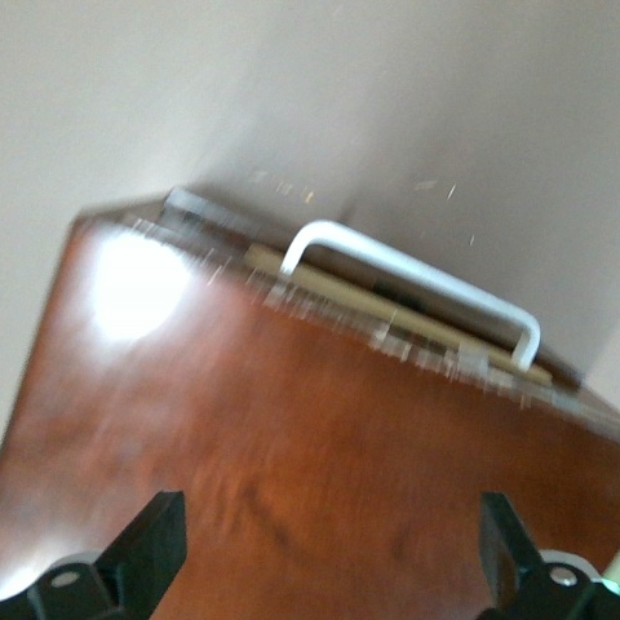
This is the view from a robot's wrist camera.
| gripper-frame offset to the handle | left 1.1 cm, up 9.8 cm and forward 12.6 cm |
